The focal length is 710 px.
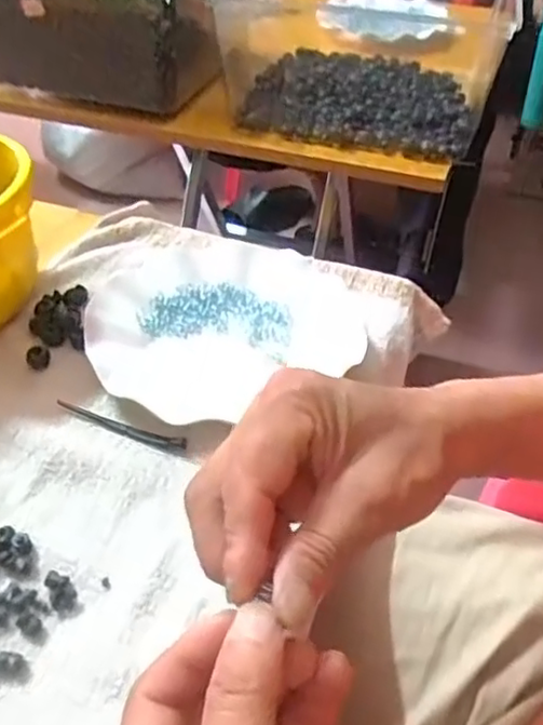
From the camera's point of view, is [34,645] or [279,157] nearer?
[34,645]

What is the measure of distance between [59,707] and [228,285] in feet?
0.999

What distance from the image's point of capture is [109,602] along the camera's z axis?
359 mm

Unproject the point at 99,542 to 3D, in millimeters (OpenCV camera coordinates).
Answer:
(-92, 97, 383)

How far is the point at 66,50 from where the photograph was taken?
30.03 inches

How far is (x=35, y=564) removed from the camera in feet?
1.216

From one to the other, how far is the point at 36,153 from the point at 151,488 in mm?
1436

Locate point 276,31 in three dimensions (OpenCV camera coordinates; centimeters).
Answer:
(0.7, -43.0, 92.0)

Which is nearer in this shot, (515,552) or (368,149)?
(515,552)

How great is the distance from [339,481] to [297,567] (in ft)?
0.116

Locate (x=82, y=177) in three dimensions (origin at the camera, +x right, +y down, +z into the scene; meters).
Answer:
(-0.413, -0.404, 1.549)

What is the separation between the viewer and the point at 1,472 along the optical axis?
1.347ft

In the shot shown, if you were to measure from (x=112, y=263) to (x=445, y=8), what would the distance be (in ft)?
2.337

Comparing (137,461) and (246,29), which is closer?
(137,461)

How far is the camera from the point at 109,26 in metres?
0.720

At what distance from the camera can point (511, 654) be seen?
39.6cm

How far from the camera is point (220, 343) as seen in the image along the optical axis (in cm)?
50.0

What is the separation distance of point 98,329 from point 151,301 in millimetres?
48

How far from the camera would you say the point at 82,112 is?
0.787 meters

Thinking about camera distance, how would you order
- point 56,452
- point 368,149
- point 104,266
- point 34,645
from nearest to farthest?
point 34,645
point 56,452
point 104,266
point 368,149

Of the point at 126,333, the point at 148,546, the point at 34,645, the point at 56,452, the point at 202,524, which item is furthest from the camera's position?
the point at 126,333

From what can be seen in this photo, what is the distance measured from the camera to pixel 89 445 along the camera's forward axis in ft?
1.394

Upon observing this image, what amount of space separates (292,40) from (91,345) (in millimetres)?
638
